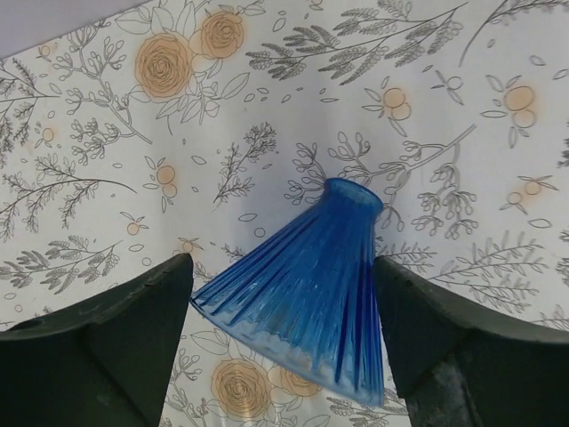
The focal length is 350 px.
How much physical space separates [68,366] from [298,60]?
0.175 meters

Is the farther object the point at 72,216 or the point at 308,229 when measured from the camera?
the point at 72,216

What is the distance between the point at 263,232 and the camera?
7.92 inches

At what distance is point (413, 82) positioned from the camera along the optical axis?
17.5 centimetres

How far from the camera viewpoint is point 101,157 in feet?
0.735

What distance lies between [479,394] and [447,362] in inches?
0.51

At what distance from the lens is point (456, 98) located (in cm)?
17.1

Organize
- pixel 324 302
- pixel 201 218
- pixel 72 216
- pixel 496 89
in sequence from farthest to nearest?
pixel 72 216 → pixel 201 218 → pixel 496 89 → pixel 324 302

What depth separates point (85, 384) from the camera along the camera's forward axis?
70 mm

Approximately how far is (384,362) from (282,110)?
5.89 inches

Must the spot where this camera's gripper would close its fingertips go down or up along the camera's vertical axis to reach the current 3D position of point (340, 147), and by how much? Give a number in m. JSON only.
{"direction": "up", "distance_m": 0.057}

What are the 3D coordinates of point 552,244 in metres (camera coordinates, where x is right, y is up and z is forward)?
(0.129, -0.013, 0.166)

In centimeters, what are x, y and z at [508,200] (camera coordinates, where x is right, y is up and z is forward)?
(11.0, 0.8, 16.9)

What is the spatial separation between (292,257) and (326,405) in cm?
10.8

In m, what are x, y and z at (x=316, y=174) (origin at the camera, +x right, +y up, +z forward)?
(0.017, 0.023, 0.191)

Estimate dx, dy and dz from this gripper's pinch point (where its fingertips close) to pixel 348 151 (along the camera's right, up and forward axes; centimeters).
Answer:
(3.6, 5.4, 3.7)

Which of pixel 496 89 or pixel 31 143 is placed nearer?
pixel 496 89

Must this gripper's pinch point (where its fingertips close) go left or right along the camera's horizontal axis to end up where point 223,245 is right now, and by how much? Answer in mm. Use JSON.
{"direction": "left", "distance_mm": 35}

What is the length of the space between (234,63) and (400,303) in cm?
15.9

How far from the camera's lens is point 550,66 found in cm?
16.0

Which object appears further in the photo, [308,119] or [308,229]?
[308,119]

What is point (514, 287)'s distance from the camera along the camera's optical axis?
17.2 centimetres

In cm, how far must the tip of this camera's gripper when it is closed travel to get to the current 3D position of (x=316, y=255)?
1.6

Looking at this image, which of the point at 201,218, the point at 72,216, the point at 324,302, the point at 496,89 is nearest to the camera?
the point at 324,302

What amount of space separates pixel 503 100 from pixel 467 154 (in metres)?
0.030

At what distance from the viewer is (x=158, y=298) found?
0.356 ft

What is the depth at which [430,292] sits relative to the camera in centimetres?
9.9
